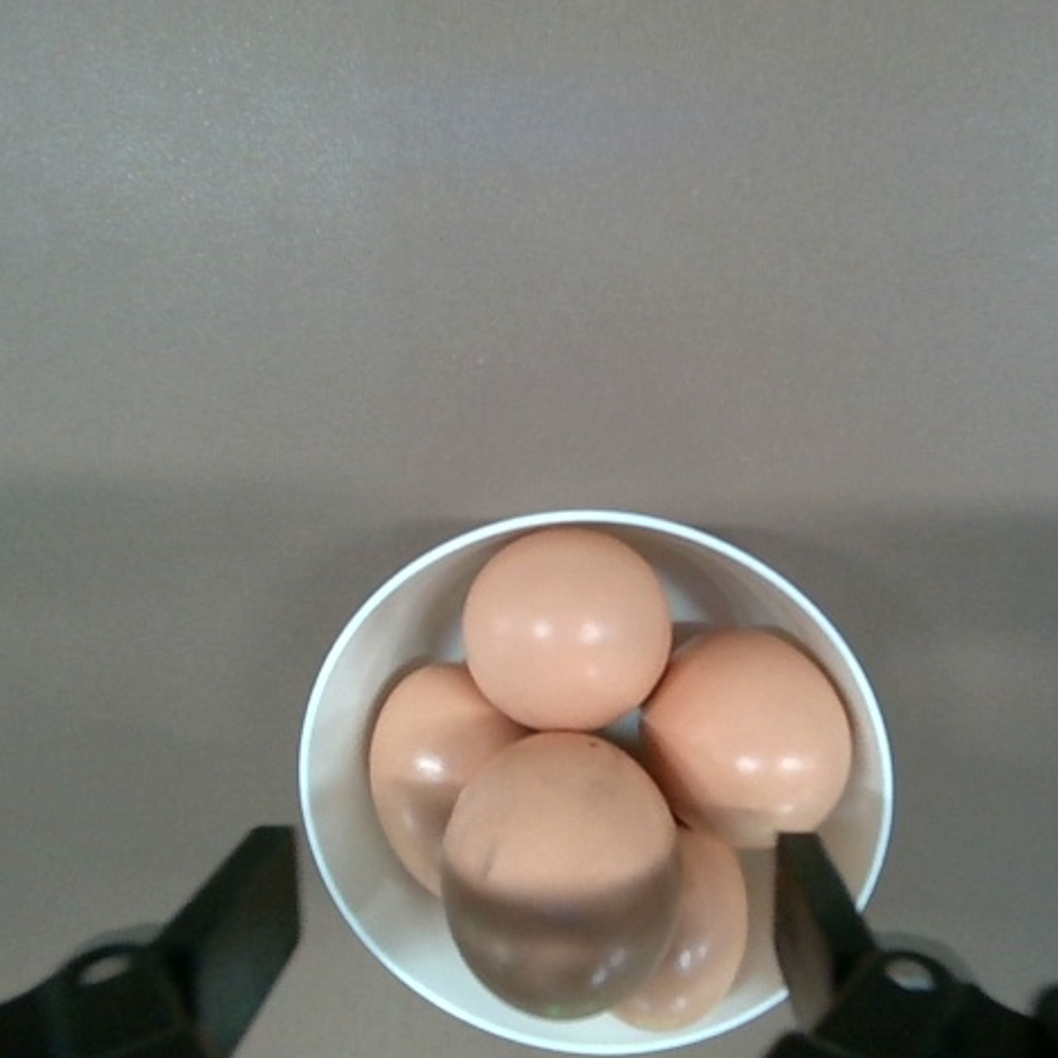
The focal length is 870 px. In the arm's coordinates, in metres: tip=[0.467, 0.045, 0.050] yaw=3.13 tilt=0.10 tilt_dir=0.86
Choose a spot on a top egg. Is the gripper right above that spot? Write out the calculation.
Top egg: pixel (562, 861)
Spot straight below the gripper: (543, 854)
Gap right in the image: about 0.006 m
Gap up in the image: about 0.009 m
Image right, in the arm's axes = (cos(yaw), sin(yaw)) = (cos(3.13), sin(3.13)) = (-1.000, 0.012)
Image up, in the arm's axes = (-sin(yaw), cos(yaw)) = (-0.012, -1.000)
Move = gap right * image right + gap up * image up = 0.006 * (-1.000, 0.012) + 0.009 * (-0.012, -1.000) = (-0.006, -0.009) m
Target = tip + move = (0.467, 0.045) + (-0.006, -0.009) = (0.461, 0.036) m
Length of the move = sqrt((-0.006)^2 + (-0.009)^2) = 0.011 m
Lined up (within 0.02 m)? 0.011 < 0.02, so yes
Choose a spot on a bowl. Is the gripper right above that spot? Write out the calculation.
Bowl: pixel (326, 746)
Spot straight below the gripper: (543, 854)
Gap right in the image: about -0.047 m
Gap up in the image: about 0.013 m
Image right, in the arm's axes = (cos(yaw), sin(yaw)) = (cos(3.13), sin(3.13)) = (-1.000, 0.012)
Image up, in the arm's axes = (-sin(yaw), cos(yaw)) = (-0.012, -1.000)
Move = gap right * image right + gap up * image up = -0.047 * (-1.000, 0.012) + 0.013 * (-0.012, -1.000) = (0.047, -0.014) m
Target = tip + move = (0.467, 0.045) + (0.047, -0.014) = (0.514, 0.031) m
Length of the move = sqrt(0.047^2 + (-0.014)^2) = 0.049 m
Lined up (within 0.02 m)? 0.049 >= 0.02, so no
